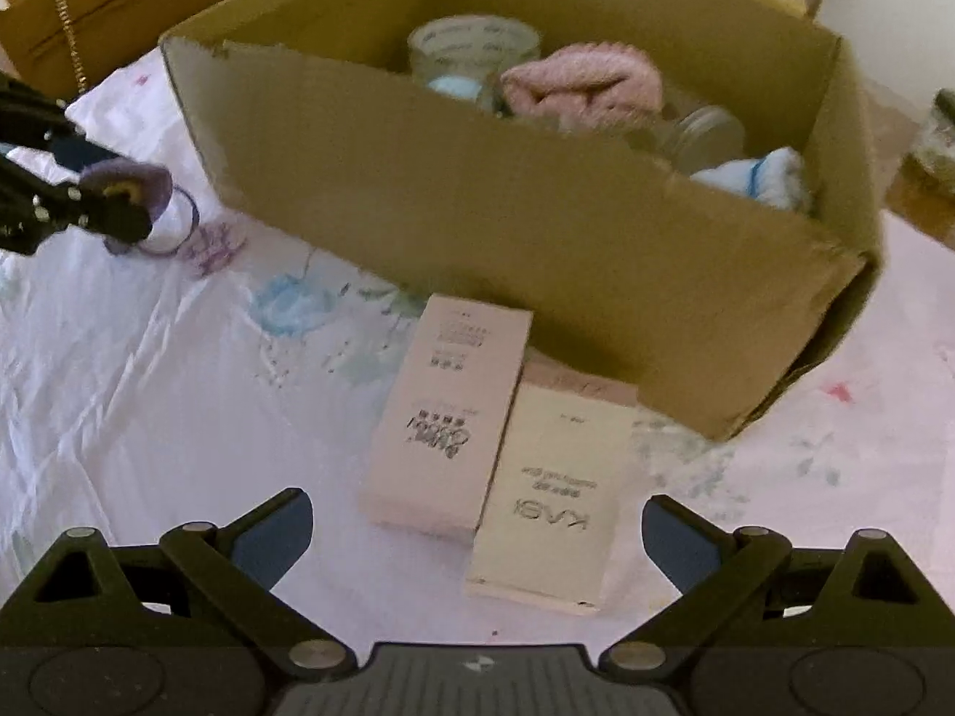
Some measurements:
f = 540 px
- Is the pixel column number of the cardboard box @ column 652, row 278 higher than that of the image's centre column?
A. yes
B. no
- A.
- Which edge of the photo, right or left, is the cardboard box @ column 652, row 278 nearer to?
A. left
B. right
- B.
